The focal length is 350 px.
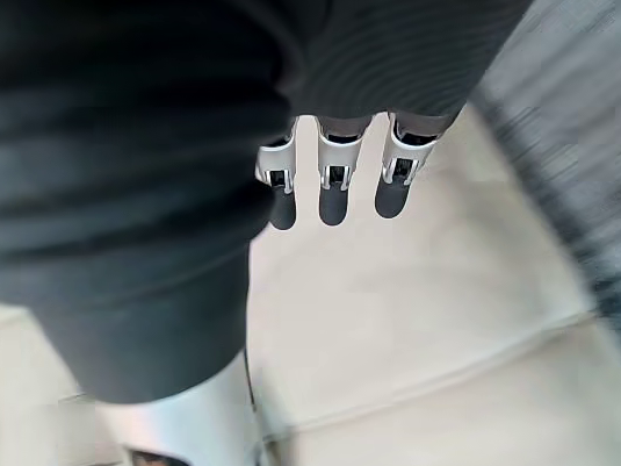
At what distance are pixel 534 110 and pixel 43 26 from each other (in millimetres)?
640

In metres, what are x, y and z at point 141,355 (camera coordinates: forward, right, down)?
(0.061, -0.030, 0.022)

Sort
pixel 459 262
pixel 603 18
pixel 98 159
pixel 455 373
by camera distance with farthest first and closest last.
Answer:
pixel 603 18 → pixel 459 262 → pixel 455 373 → pixel 98 159

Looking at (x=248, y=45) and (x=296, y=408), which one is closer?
(x=248, y=45)

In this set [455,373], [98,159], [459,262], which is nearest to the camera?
[98,159]

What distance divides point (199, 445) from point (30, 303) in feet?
0.137

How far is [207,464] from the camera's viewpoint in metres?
0.072

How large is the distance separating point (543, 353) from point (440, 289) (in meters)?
0.121

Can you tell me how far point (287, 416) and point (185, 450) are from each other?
1.175 ft

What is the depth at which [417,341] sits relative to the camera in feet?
0.986

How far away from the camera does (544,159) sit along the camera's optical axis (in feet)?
1.747

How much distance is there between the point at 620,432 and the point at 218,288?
458 millimetres

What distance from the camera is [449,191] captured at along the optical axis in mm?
404

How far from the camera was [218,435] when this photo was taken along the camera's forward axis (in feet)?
0.236

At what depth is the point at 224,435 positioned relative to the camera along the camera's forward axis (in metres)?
0.073

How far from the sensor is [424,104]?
0.286ft

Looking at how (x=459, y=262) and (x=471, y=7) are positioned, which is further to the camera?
(x=459, y=262)

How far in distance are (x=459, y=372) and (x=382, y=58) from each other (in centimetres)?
28.6

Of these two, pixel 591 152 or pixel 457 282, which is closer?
pixel 457 282

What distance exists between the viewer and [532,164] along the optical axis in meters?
0.546

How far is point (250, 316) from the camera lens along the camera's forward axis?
435mm

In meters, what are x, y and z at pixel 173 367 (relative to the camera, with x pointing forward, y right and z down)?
(0.063, -0.025, 0.025)

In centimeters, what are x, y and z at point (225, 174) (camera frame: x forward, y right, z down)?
(6.0, -1.4, -1.0)
